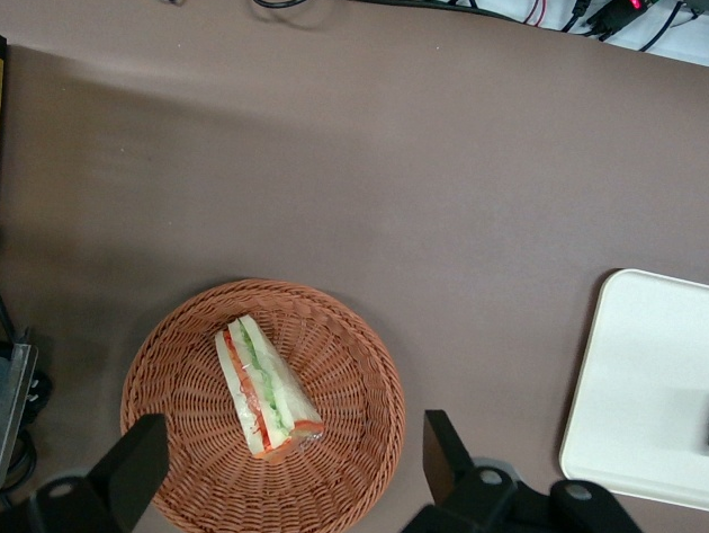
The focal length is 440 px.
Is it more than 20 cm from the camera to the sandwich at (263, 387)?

Yes.

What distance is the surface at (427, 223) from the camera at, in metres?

0.50 m.

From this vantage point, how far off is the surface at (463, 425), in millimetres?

513 mm.

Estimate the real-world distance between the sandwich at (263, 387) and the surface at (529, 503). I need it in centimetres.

33 cm.

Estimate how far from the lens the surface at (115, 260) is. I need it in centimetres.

49 cm.

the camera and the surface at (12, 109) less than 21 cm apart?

No.

